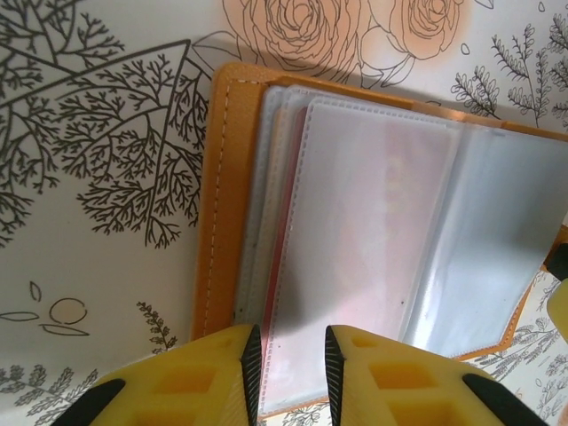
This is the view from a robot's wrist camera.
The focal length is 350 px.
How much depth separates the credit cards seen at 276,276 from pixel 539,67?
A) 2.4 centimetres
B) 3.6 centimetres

B)

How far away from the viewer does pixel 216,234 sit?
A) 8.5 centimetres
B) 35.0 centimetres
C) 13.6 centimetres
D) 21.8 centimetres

A)

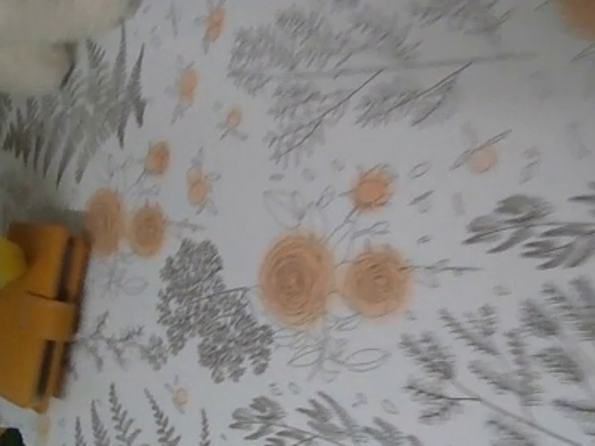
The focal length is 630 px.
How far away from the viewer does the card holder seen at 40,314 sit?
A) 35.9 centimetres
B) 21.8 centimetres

A)

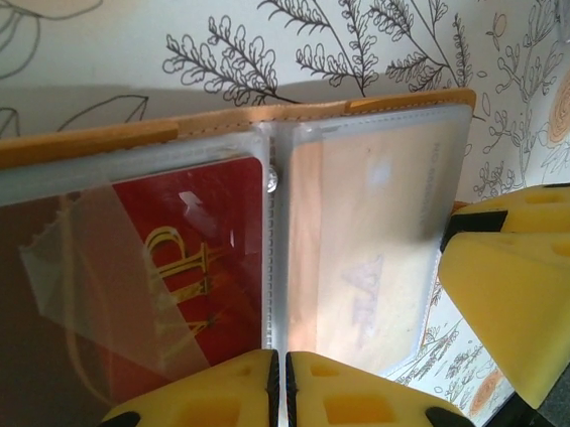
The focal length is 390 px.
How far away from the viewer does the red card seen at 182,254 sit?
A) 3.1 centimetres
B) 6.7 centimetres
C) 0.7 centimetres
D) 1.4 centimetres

B)

